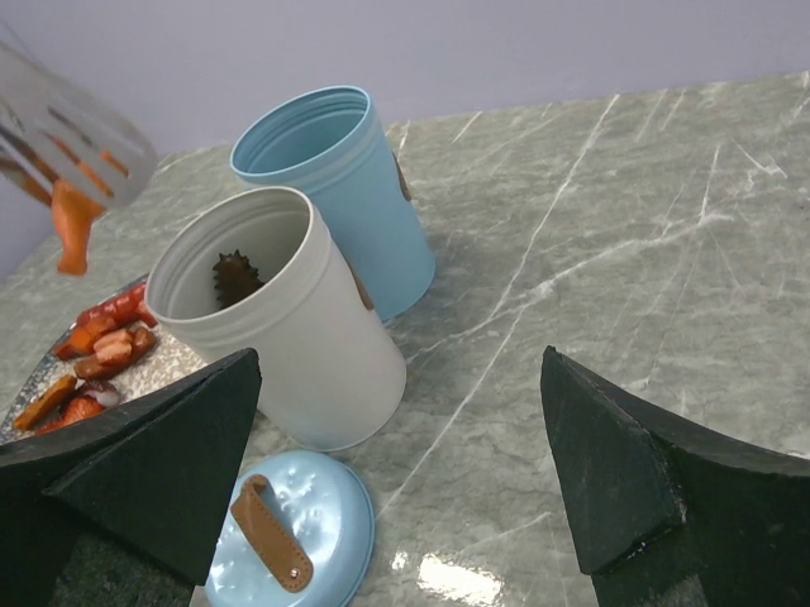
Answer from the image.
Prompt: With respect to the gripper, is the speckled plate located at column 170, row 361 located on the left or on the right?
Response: Left!

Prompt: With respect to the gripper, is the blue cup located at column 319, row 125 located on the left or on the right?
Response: Left!

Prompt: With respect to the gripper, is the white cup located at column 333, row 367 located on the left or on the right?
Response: Left!

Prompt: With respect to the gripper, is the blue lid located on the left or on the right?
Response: Left!

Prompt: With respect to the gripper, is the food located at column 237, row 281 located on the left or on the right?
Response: Left!

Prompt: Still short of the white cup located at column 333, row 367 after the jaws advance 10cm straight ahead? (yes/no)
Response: No

